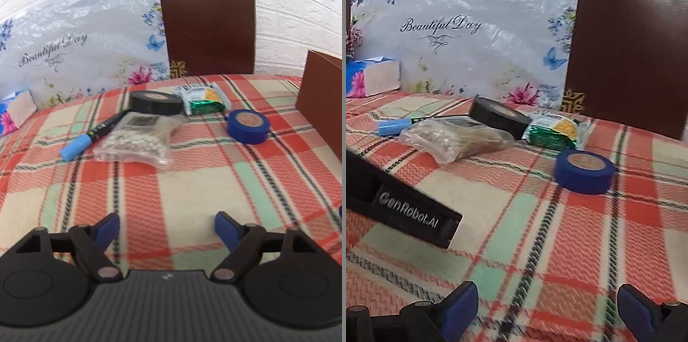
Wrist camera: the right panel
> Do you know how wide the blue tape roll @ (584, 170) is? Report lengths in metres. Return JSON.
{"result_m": 0.054}
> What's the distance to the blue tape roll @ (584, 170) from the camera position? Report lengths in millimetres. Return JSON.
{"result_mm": 262}
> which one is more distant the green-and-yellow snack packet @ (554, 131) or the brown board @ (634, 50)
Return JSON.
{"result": "brown board"}
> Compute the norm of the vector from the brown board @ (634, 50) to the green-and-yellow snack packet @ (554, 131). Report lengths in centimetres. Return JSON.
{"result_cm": 21.9}
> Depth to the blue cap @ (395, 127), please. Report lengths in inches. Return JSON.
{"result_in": 11.8}
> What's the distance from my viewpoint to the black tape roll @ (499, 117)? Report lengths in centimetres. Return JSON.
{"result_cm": 31.0}
